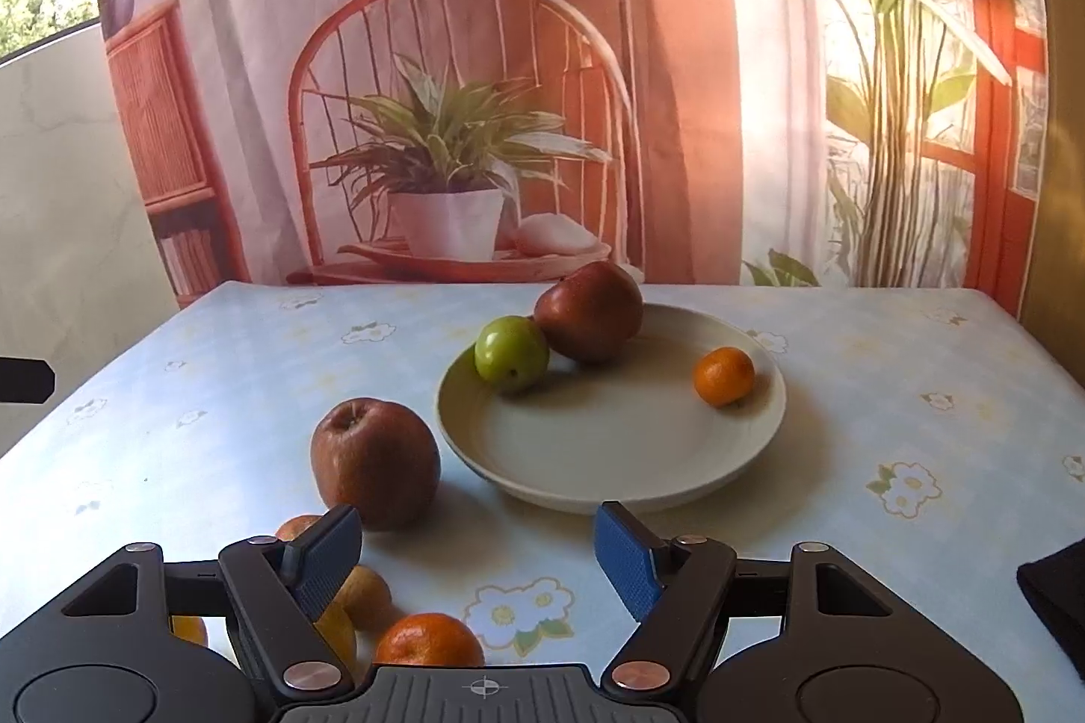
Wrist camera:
Operator: If pixel size alone were used to judge real size, would that method overestimate or underestimate the yellowish fruit at pixel (364,596) relative to the green apple?
Robot: overestimate
Operator: In 'from the camera, the yellowish fruit at pixel (364,596) is on the ___ of the orange at pixel (725,373)', which option is incorrect, right or left?
Robot: right
Operator: From the camera's view, is the claim 'the orange at pixel (725,373) is not left of the yellowish fruit at pixel (364,596)' mistaken?
Robot: no
Operator: With a dark bar growing down from the image's top, would the green apple stay uncovered longer than the yellowish fruit at pixel (364,596)?
Robot: no
